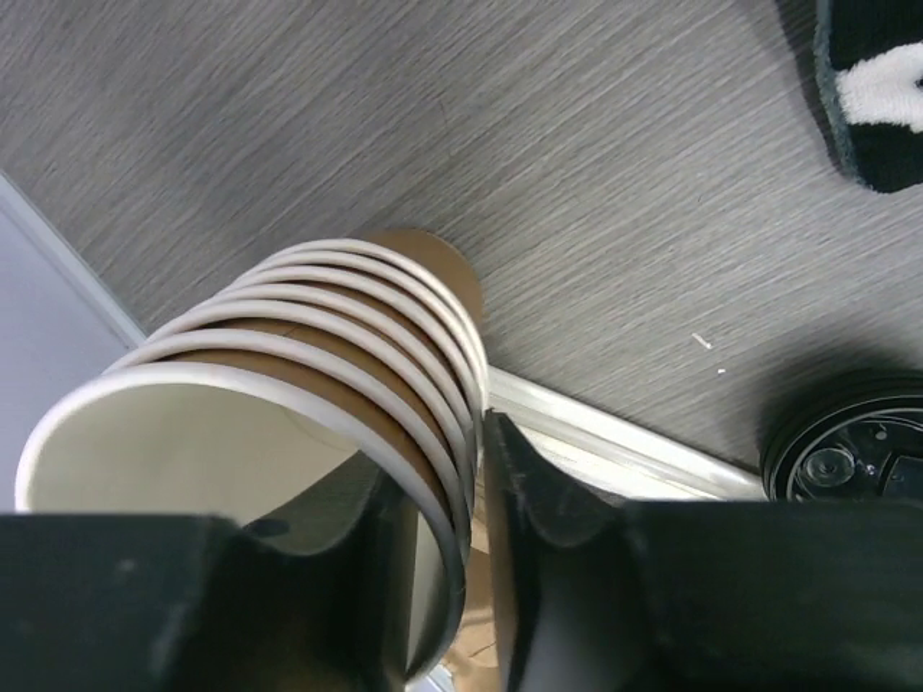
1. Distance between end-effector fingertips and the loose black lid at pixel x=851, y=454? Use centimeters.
The Euclidean distance from the gripper fingertips to the loose black lid at pixel x=851, y=454 is 18.7 centimeters.
